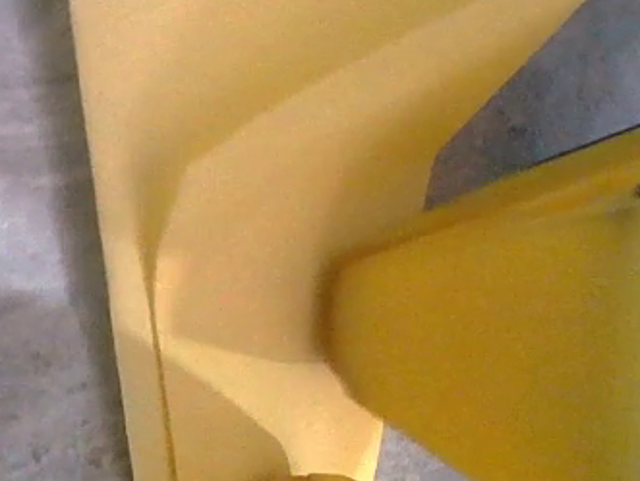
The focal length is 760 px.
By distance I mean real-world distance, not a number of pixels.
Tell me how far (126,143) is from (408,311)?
0.03 meters

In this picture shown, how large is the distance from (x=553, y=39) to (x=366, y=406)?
6.8 centimetres

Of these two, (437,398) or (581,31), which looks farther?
(581,31)

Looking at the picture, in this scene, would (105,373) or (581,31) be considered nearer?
(105,373)

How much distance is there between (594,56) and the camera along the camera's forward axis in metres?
0.13

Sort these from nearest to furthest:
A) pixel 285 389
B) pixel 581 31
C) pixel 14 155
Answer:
pixel 14 155 → pixel 285 389 → pixel 581 31

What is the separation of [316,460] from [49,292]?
0.04 m

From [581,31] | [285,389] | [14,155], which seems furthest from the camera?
[581,31]

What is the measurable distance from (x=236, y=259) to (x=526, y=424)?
0.109 feet

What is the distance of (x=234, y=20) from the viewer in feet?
0.25

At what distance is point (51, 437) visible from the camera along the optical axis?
0.07m

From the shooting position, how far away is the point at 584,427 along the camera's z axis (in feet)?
0.22

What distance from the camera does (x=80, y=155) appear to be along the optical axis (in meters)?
0.07

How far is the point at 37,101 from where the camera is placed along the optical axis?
0.06 m

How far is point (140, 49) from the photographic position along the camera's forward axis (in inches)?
2.69

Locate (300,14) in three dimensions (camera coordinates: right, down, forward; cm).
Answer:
(-0.2, -2.4, 8.1)

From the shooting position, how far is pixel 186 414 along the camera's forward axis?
0.260 feet

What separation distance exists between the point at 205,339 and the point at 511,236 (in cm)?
3.3

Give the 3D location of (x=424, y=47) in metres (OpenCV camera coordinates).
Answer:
(0.013, -0.025, 0.097)

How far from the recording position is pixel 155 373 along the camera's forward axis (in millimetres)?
75

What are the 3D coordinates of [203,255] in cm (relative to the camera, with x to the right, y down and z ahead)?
(-1.2, 0.2, 7.8)
